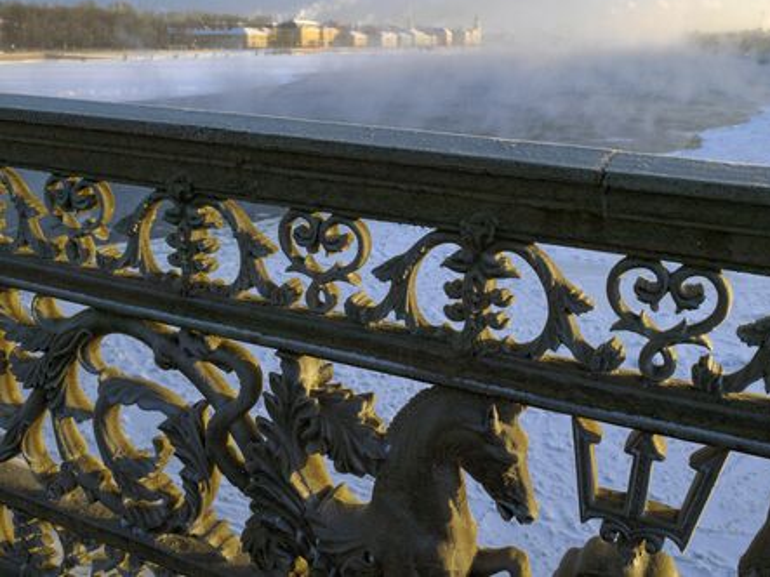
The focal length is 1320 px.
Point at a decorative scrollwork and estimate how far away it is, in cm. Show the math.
Position in the image: (485, 298)
Edges: (374, 270), (617, 343)
Span in the image = √((617 - 374)² + (343 - 270)²) = 254 px
True span ≈ 30.3 cm
Depth = focal length · true span / span in the image = 1320 · 30.3 / 254 = 157.5 cm
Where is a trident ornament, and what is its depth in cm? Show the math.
Position in the image: (635, 503)
Edges: (577, 470), (703, 511)
Span in the image = √((703 - 577)² + (511 - 470)²) = 133 px
True span ≈ 15.9 cm
Depth = focal length · true span / span in the image = 1320 · 15.9 / 133 = 157.8 cm
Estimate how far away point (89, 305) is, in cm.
186.1
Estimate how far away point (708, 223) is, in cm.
145.9
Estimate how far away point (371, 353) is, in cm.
166.9
